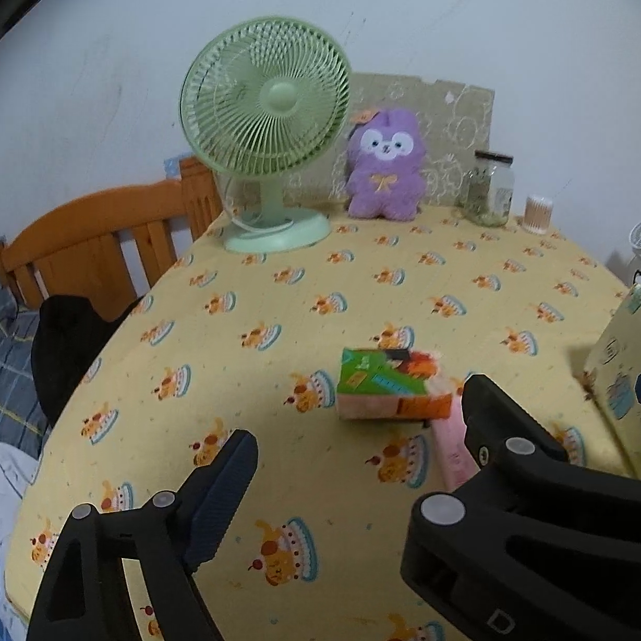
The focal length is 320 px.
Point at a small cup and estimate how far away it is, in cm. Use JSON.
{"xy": [539, 209], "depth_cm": 50.9}
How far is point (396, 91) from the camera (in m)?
0.469
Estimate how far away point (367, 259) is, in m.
0.400
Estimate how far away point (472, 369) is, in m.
0.248
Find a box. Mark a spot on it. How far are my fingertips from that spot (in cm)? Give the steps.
Where the fingertips would meet: at (367, 431), depth: about 13.1 cm
Box: at (379, 383), depth: about 19.4 cm
Forward = object depth - fingertip depth = 19.4 - 13.1 = 6.3 cm
Right of the fingertips: about 0.8 cm
Down from the fingertips: about -1.3 cm
Distance = sqrt(forward^2 + right^2 + down^2) = sqrt(6.3^2 + 0.8^2 + (-1.3)^2) = 6.5 cm
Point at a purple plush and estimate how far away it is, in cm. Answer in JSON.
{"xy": [385, 150], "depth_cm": 47.3}
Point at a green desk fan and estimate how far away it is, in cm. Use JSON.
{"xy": [266, 91], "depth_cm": 25.2}
